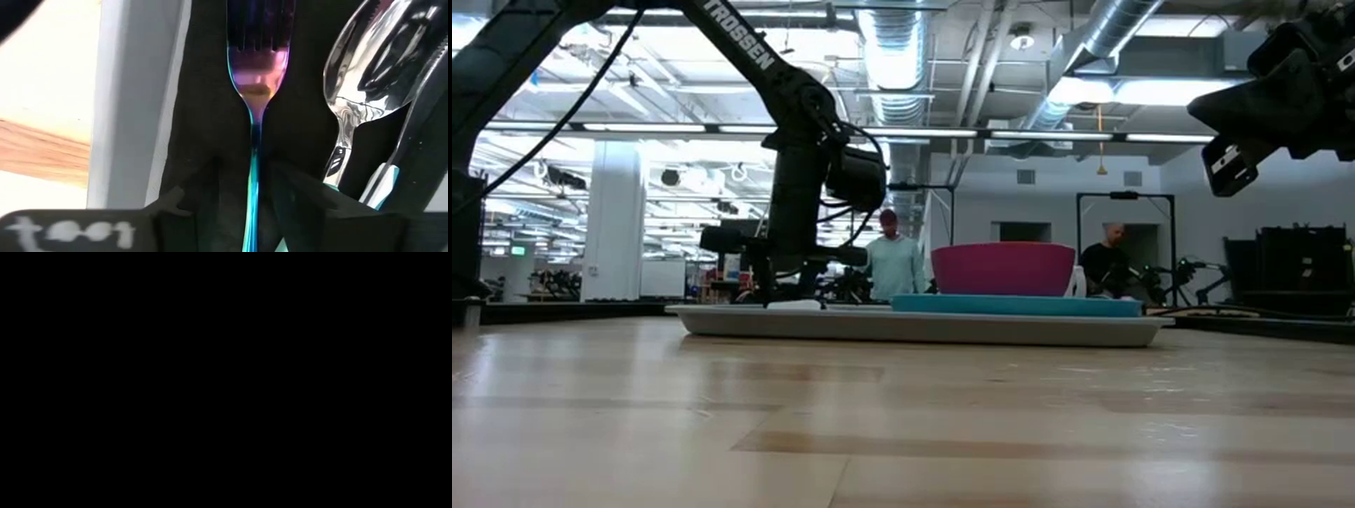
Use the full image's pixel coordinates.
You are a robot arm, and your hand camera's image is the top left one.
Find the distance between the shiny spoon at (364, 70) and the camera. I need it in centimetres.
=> 8.9
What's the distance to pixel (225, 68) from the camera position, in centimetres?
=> 9.5
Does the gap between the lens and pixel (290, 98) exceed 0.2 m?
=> No
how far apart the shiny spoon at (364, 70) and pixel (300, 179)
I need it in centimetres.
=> 5.1
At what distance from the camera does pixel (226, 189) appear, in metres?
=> 0.116
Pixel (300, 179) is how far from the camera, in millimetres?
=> 80
